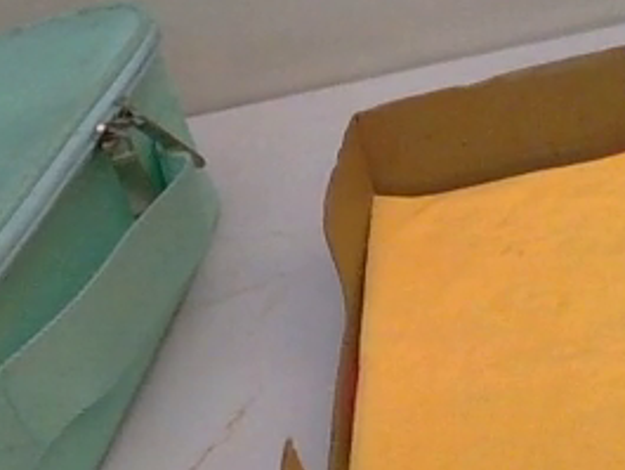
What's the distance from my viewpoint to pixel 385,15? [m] 0.500
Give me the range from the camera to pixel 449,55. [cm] 50.8
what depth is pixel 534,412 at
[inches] 9.5
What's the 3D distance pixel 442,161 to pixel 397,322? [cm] 7.0
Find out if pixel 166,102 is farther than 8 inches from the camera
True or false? True
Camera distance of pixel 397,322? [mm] 280
